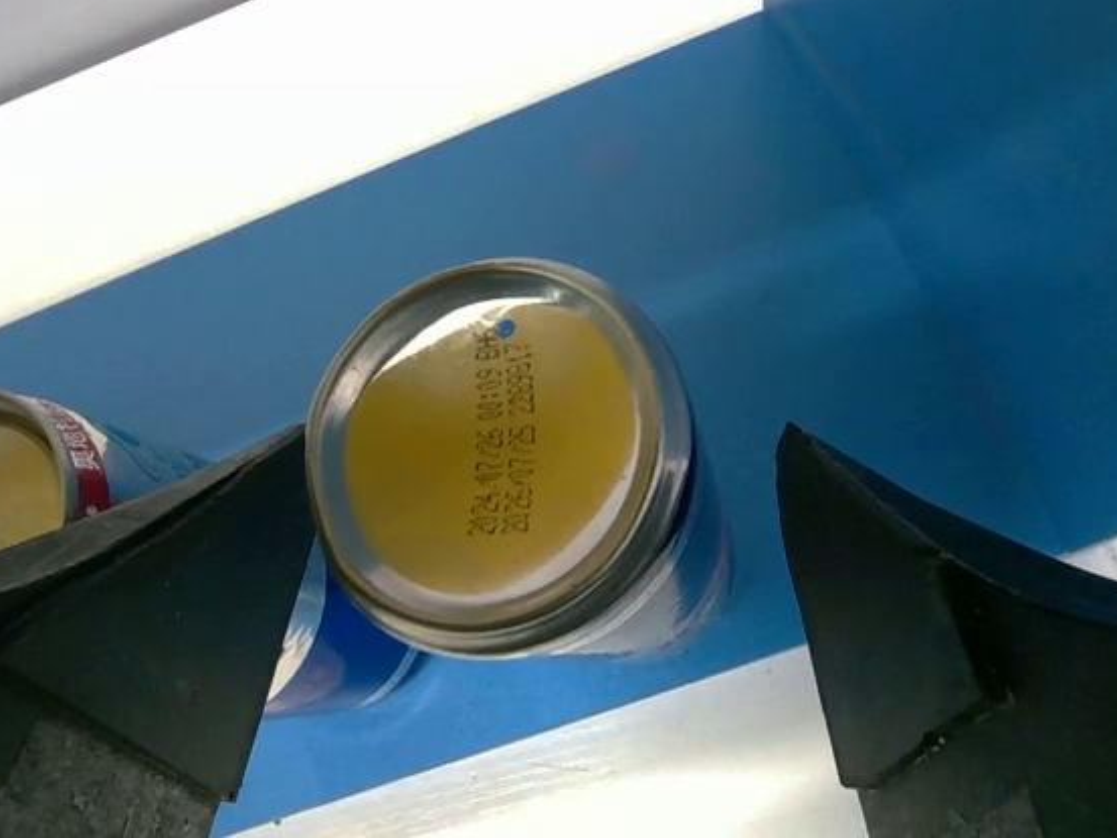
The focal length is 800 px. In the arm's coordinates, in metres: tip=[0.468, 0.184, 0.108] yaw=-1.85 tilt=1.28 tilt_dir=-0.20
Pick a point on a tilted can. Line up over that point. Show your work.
Tilted can: at (499, 455)
Going straight down, the gripper lands at: (547, 447)
Error right in the picture ≈ 0.006 m (measured parallel to the ground, though from here the point appears left of the landing spot)
Error up in the picture ≈ -0.013 m
Picture right, in the arm's axes = (cos(yaw), sin(yaw)) = (cos(-1.85), sin(-1.85)) = (-0.276, -0.961)
Picture up, in the arm's axes = (-sin(yaw), cos(yaw)) = (0.961, -0.276)
Move = error right × picture right + error up × picture up = 0.006 × (-0.276, -0.961) + (-0.013) × (0.961, -0.276) = (-0.014, -0.002) m
Goal = tip + move = (0.468, 0.184) + (-0.014, -0.002) = (0.454, 0.182) m
Distance to move = √((-0.014)² + (-0.002)²) = 0.014 m
Lined up already (within 0.02 m)? 0.014 < 0.02, so yes
